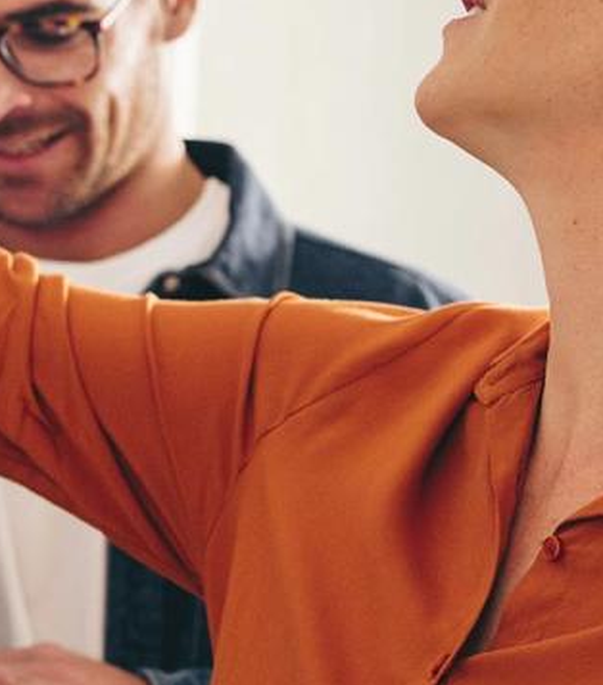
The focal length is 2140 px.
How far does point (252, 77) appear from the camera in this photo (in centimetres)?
273

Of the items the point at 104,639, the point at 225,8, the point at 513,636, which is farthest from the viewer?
the point at 225,8

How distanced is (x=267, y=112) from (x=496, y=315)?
137 centimetres

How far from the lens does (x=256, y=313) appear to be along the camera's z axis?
1404mm

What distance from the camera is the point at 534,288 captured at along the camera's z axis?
3131 millimetres

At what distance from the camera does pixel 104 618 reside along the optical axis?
5.77 feet

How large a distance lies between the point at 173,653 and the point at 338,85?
4.14ft

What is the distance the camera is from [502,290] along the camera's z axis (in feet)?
10.1

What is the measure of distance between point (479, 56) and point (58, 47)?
65cm

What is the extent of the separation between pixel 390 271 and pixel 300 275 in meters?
0.08

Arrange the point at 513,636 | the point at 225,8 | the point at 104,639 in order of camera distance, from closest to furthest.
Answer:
the point at 513,636 < the point at 104,639 < the point at 225,8

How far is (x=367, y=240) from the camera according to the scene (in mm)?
2898

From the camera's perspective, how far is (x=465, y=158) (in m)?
2.98

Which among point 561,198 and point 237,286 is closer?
point 561,198

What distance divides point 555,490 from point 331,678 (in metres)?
0.17

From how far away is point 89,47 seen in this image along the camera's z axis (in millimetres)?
1838

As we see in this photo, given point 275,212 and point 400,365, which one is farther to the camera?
point 275,212

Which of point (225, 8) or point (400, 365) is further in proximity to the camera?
point (225, 8)

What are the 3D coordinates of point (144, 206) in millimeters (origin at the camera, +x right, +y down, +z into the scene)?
(-138, -121, 1901)

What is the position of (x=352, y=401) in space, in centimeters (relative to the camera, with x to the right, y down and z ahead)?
(3, 4, 134)

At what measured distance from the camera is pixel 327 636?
1238 mm

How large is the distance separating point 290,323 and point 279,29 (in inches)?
56.4

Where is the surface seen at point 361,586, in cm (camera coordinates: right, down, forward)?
(4, 14, 125)
